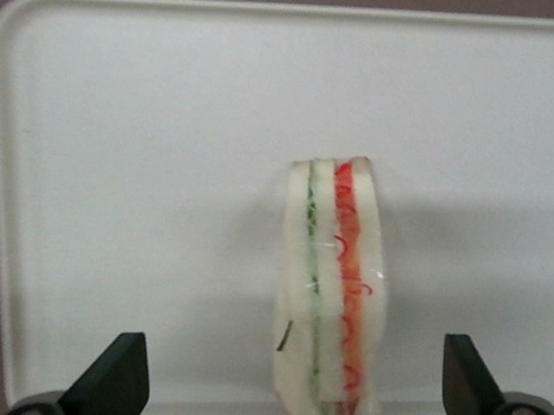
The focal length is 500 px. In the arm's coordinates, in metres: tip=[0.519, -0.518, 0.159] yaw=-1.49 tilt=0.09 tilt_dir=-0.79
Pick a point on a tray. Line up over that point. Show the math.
Tray: pixel (113, 188)
Where the gripper would land: (299, 263)
Error right in the image ≈ -0.110 m
Error up in the image ≈ 0.034 m
Image right, in the arm's axes = (cos(yaw), sin(yaw)) = (cos(-1.49), sin(-1.49)) = (0.081, -0.997)
Image up, in the arm's axes = (-sin(yaw), cos(yaw)) = (0.997, 0.081)
Move = error right · image right + error up · image up = -0.110 · (0.081, -0.997) + 0.034 · (0.997, 0.081) = (0.025, 0.112) m
New position = tip + move = (0.519, -0.518) + (0.025, 0.112) = (0.544, -0.406) m
Distance to move = √(0.025² + 0.112²) = 0.115 m
Lined up before the move (within 0.02 m)? 0.115 ≥ 0.02, so no
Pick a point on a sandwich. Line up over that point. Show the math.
Sandwich: pixel (331, 305)
Where the gripper would land: (299, 263)
Error right in the image ≈ 0.016 m
Error up in the image ≈ -0.018 m
Image right, in the arm's axes = (cos(yaw), sin(yaw)) = (cos(-1.49), sin(-1.49)) = (0.081, -0.997)
Image up, in the arm's axes = (-sin(yaw), cos(yaw)) = (0.997, 0.081)
Move = error right · image right + error up · image up = 0.016 · (0.081, -0.997) + (-0.018) · (0.997, 0.081) = (-0.017, -0.017) m
New position = tip + move = (0.519, -0.518) + (-0.017, -0.017) = (0.502, -0.535) m
Distance to move = √((-0.017)² + (-0.017)²) = 0.024 m
Lined up before the move (within 0.02 m)? 0.024 ≥ 0.02, so no
